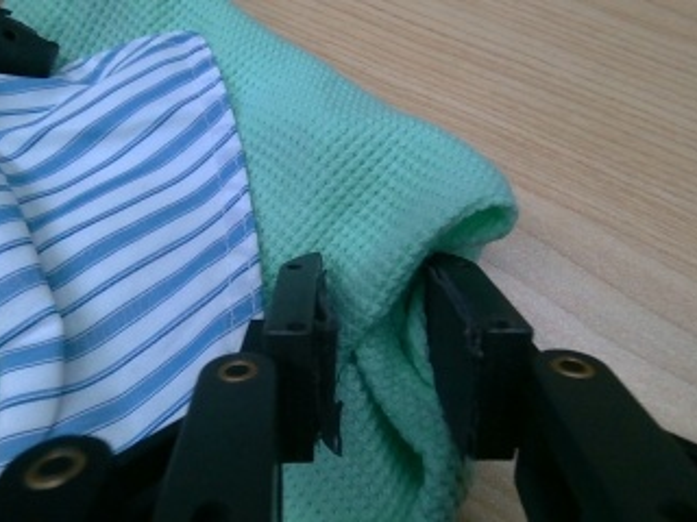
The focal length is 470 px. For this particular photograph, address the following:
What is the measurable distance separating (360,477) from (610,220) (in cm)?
9.1

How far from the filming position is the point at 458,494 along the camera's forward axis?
0.083 meters

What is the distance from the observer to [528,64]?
14.6cm

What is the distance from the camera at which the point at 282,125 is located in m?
0.105

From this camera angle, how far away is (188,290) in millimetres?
95

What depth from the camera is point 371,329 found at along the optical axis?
9.0 centimetres

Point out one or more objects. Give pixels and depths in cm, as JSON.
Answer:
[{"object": "green waffle cloth", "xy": [364, 172], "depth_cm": 9.7}]

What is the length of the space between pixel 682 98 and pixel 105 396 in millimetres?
168

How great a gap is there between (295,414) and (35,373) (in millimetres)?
50

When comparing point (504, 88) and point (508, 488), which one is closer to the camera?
point (508, 488)

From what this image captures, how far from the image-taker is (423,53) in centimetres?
14.8

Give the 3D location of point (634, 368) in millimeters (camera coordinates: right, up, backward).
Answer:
(65, -24, -108)

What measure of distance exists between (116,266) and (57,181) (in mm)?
29

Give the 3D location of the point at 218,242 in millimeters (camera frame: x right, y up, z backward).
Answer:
(-27, 4, -99)

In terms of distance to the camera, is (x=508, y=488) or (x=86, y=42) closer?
(x=508, y=488)

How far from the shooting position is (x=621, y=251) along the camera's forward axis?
12.0 cm

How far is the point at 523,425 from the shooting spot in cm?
6.8

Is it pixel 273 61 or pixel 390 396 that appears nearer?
pixel 390 396
